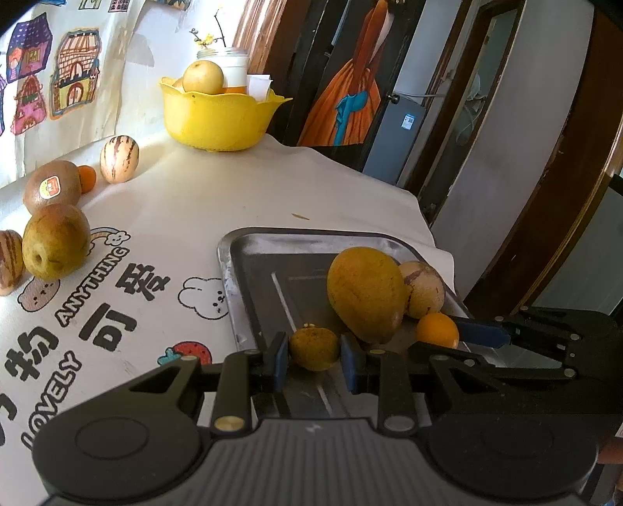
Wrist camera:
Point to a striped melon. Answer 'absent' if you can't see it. (421, 290)
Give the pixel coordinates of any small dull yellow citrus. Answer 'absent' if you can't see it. (314, 349)
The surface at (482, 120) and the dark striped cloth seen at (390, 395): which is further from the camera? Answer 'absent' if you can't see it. absent
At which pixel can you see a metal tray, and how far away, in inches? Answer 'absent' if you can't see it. (248, 273), 8.5 inches
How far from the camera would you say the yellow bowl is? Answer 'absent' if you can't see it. 13.1 inches
